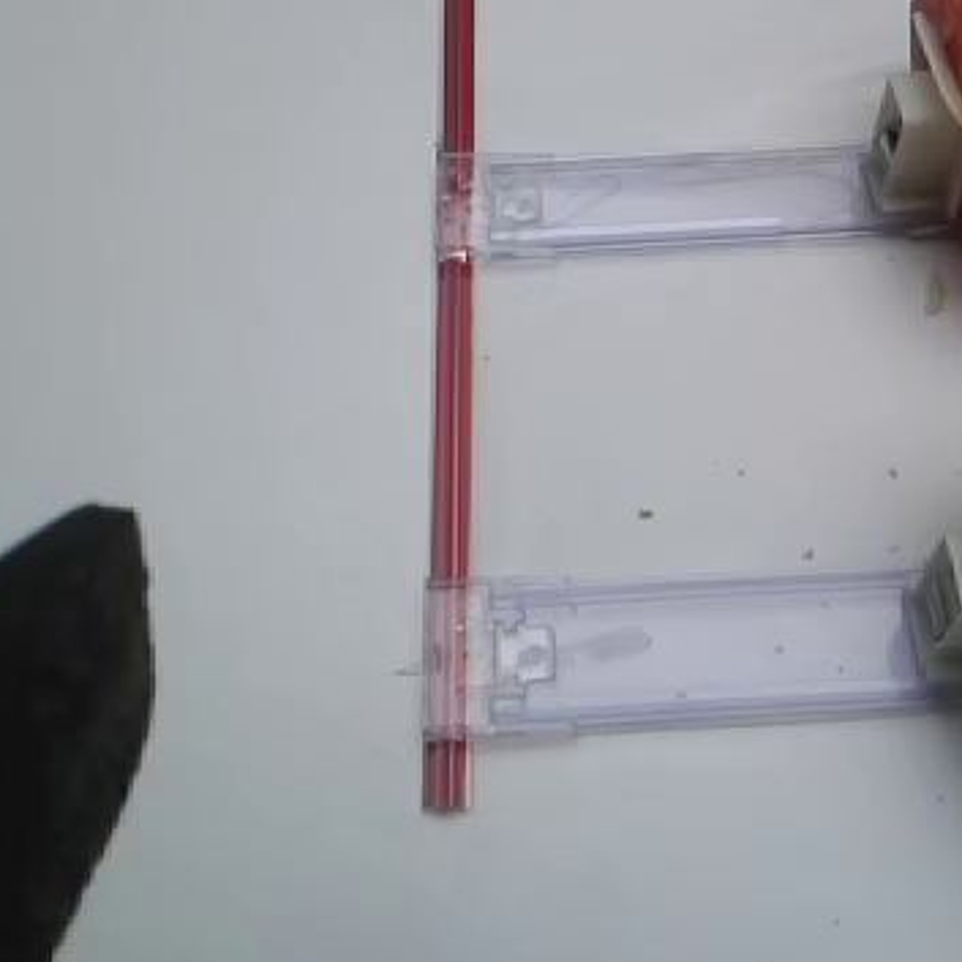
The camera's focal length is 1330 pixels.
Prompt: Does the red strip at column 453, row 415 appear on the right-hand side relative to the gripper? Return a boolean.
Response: false

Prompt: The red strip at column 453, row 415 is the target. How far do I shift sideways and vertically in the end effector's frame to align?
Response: left 1.3 in; down 3.9 in

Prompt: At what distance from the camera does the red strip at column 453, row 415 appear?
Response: 14.6 in

